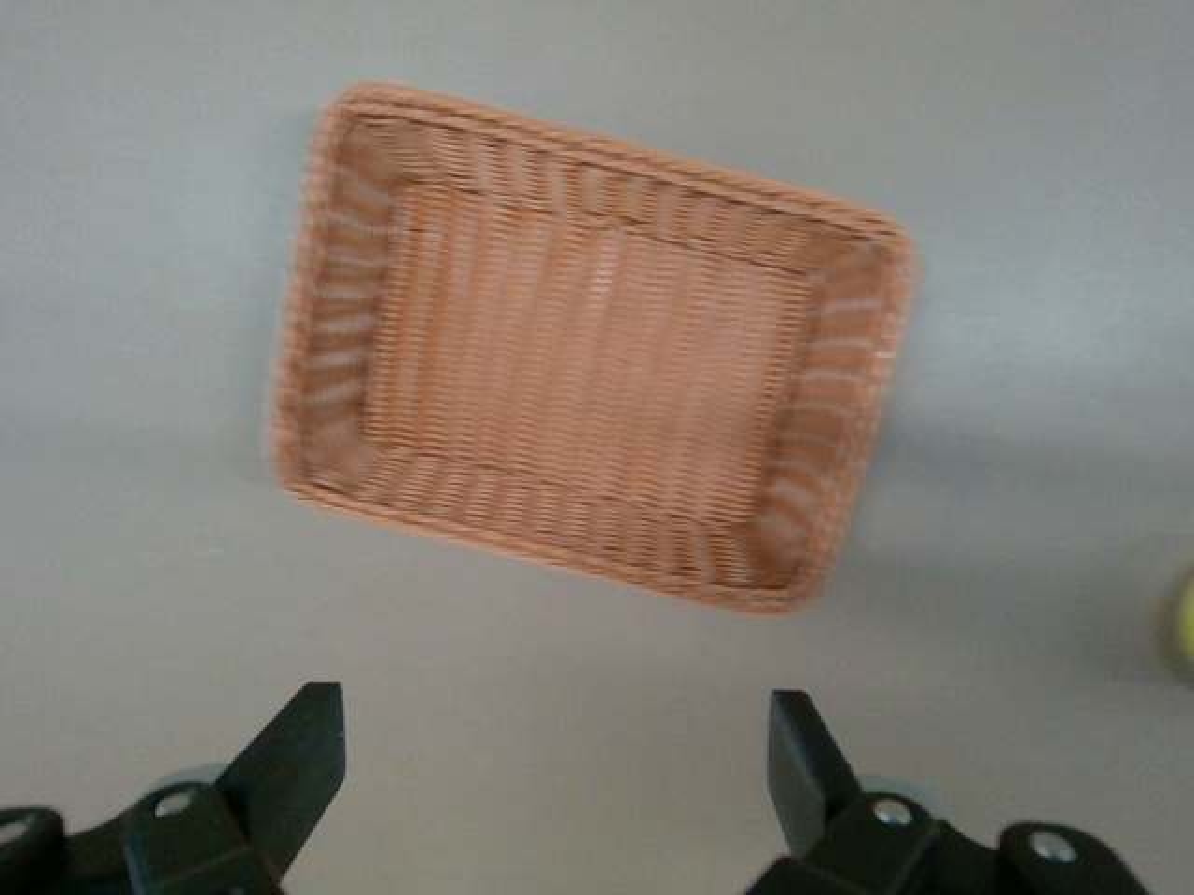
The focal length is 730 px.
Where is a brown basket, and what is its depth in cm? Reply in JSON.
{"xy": [583, 353], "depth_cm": 47.3}
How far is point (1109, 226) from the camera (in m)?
0.461
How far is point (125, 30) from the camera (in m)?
0.442
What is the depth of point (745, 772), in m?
0.529
